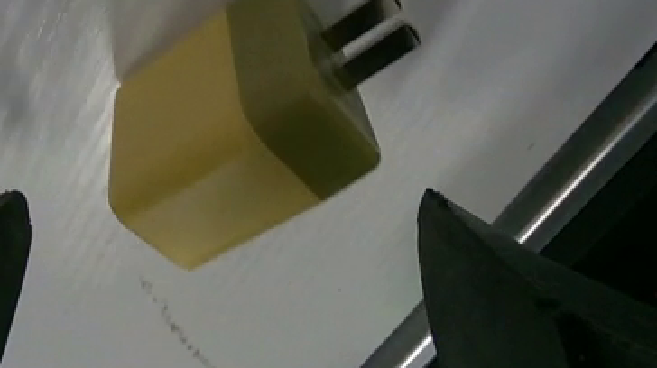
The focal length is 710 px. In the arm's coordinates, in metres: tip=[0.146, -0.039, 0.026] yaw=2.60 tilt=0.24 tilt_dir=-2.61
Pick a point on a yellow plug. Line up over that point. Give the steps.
Yellow plug: at (240, 119)
Spot straight below the gripper: (220, 212)
Offset right in the picture ≈ 0.003 m
Offset up in the picture ≈ 0.036 m
Picture right, in the arm's axes = (cos(yaw), sin(yaw)) = (cos(2.60), sin(2.60)) = (-0.857, 0.516)
Picture up, in the arm's axes = (-sin(yaw), cos(yaw)) = (-0.516, -0.857)
Move = offset right × picture right + offset up × picture up = 0.003 × (-0.857, 0.516) + 0.036 × (-0.516, -0.857) = (-0.021, -0.029) m
New position = tip + move = (0.146, -0.039) + (-0.021, -0.029) = (0.125, -0.068) m
Distance to move = √((-0.021)² + (-0.029)²) = 0.036 m
Lined up already (within 0.02 m)? 0.036 ≥ 0.02, so no
